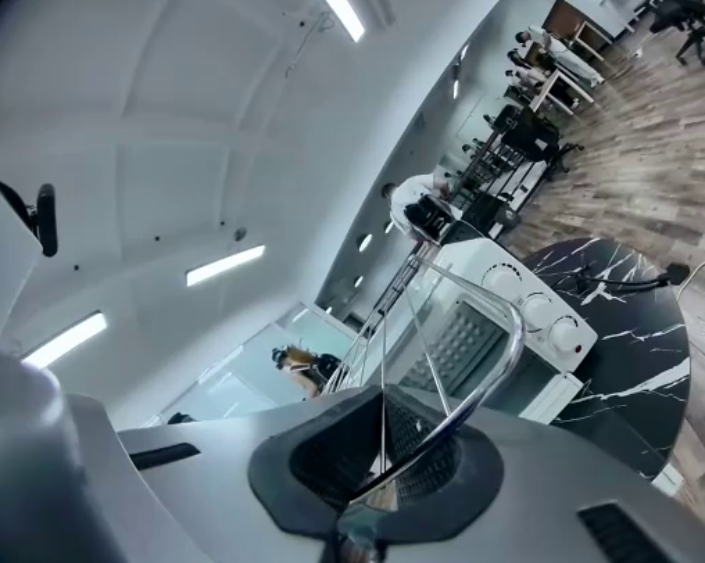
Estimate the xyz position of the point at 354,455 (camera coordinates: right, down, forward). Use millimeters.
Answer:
(-1, 79, 79)

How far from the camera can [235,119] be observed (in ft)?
7.165

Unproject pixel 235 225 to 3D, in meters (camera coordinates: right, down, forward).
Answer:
(-1.950, -0.922, 3.261)

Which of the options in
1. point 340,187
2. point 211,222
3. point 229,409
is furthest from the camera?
point 340,187

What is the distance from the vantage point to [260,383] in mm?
2779

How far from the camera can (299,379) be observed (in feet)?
6.062

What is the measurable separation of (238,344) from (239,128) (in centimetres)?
310.9

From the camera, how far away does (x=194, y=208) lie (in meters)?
2.534

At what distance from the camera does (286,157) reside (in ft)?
10.010

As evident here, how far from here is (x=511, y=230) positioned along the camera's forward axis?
2.328 meters

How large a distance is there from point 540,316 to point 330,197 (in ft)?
12.189

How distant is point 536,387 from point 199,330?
4.150 meters

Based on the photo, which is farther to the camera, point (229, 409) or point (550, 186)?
point (229, 409)

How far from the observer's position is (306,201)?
3687mm

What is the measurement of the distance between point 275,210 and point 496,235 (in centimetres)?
368.8

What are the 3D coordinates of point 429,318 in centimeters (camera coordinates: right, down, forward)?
(9.2, 4.5, 23.8)

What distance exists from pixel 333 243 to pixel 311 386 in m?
2.642

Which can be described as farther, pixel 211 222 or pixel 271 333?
pixel 271 333

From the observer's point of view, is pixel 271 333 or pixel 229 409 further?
pixel 271 333

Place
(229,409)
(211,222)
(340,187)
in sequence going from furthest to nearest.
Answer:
(340,187) > (211,222) > (229,409)

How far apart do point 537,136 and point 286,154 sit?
341.5cm

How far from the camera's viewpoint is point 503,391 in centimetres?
29.3

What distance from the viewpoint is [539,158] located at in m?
1.751
